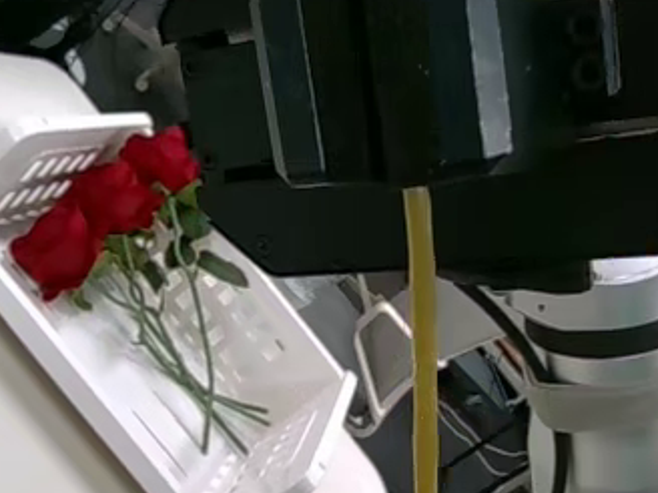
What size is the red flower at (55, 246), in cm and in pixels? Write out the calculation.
True span ~ 6.4 cm
Edges: (36, 222), (84, 282)
Apparent span = sqrt((84 - 36)**2 + (282 - 222)**2) = 77 px
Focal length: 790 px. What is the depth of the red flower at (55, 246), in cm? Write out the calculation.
Depth = focal length * true span / apparent span = 790 * 6.4 / 77 = 65.7 cm
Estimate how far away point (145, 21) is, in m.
3.960
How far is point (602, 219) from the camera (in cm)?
13.5
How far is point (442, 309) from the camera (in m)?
2.109
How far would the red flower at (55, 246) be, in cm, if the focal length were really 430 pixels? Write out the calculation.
Depth = focal length * true span / apparent span = 430 * 6.4 / 77 = 35.7 cm
